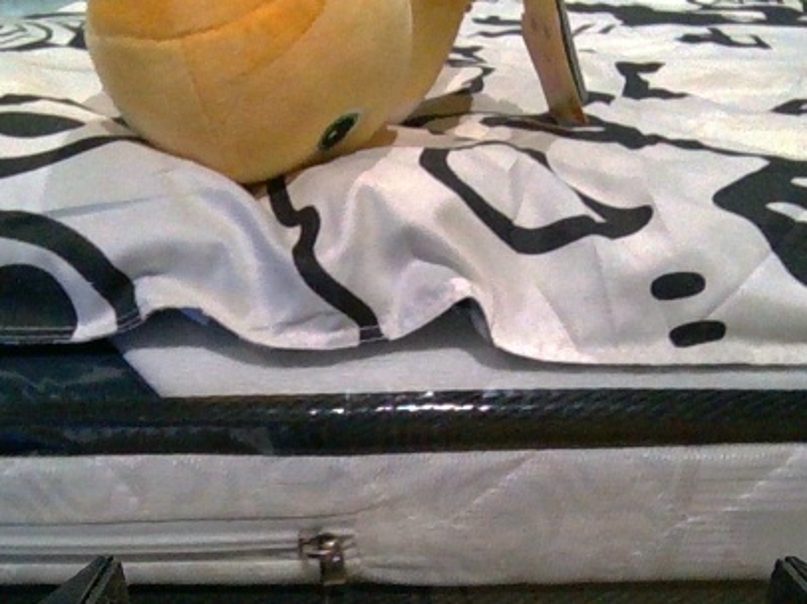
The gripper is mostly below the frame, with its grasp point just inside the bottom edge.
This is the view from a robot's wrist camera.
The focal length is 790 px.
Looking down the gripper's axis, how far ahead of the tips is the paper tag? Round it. 0.29 m
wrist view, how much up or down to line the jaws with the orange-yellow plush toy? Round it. up: 0.05 m
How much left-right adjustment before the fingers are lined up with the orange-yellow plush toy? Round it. left: 0.04 m
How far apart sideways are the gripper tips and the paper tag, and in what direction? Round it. right: 0.06 m
